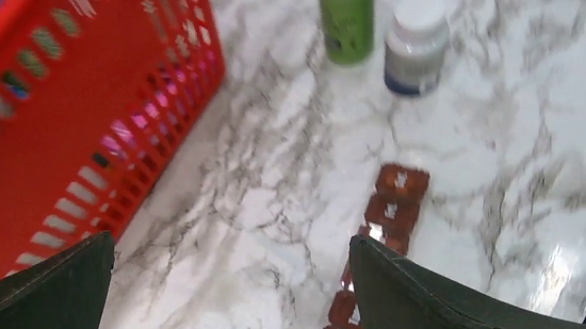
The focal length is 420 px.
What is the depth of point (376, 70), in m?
0.417
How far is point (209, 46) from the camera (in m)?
0.399
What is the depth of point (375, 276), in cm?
11.9
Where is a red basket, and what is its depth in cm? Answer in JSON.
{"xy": [45, 133], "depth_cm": 27.3}
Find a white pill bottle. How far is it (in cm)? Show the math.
Pixel: (417, 43)
Edge pixels: (385, 42), (447, 46)
Apparent size = √((447 − 385)² + (46 − 42)²) = 62 px
Physical size ≈ 4.9 cm
Depth = focal length × physical size ÷ apparent size = 420 × 4.9 ÷ 62 = 33.2 cm
